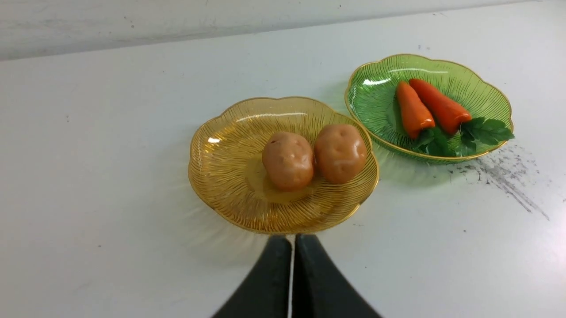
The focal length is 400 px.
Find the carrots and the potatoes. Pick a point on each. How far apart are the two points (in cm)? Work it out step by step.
Carrots: at (413, 111), depth ≈ 59.9 cm
Potatoes: at (288, 160), depth ≈ 48.0 cm
Gap across the image ≈ 20.2 cm
Depth gap = 59.9 - 48.0 = 11.9 cm
Straight-line distance = √(gap across the image² + depth gap²) = √(20.2² + 11.9²) = 23.4 cm
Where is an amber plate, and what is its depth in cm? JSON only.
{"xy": [220, 168], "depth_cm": 53.7}
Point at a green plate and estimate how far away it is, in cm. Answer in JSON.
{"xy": [375, 101], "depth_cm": 65.3}
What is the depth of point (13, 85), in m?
0.654
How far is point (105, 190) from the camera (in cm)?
52.1
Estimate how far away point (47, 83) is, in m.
0.661
